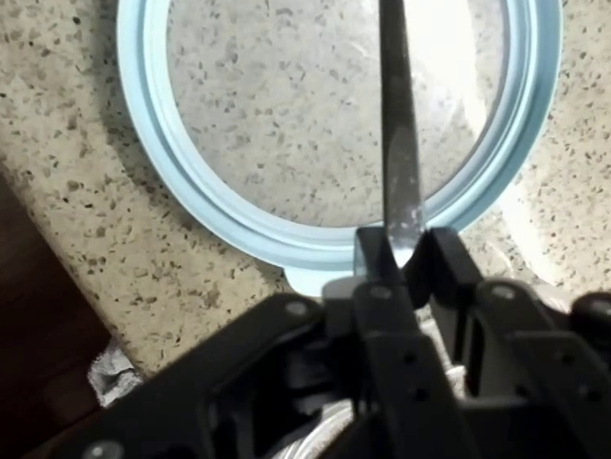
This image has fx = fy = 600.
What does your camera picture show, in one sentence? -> It shows my black gripper with a metal utensil at its fingertips, over a round, clear item with a light-blue rim on a speckled counter.
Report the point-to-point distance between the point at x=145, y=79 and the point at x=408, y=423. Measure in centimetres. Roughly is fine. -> 18 cm
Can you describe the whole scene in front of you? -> My dark gripper is at the bottom of the view, with a long metal utensil at its fingertips. Beyond it, a round, clear item with a light-blue rim, which looks like a container lid, lies on a speckled beige counter. The counter's edge is on the left, with a dark area past it and a bit of crumpled greyish material near the bottom.
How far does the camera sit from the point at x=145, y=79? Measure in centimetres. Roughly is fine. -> 23 cm
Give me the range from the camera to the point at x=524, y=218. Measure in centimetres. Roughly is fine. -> 30 cm
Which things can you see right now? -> Speckled counter, round clear item with light-blue rim, metal utensil, crumpled greyish material, my black gripper
